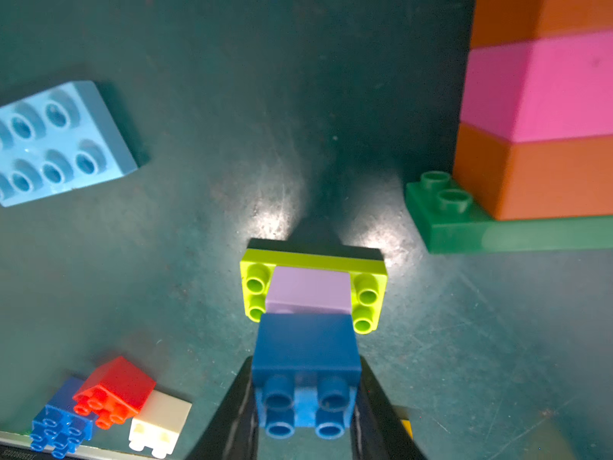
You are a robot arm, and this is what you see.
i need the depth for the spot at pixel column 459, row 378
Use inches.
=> That's 5.9 in.
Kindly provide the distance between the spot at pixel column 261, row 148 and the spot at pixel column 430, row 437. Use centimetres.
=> I'd say 20.6 cm.
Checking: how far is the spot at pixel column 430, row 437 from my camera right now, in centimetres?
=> Depth: 18.0 cm.
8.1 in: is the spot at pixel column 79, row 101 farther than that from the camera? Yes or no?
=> No
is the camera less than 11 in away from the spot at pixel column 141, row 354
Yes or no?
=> Yes
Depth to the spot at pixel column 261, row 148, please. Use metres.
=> Roughly 0.100 m.
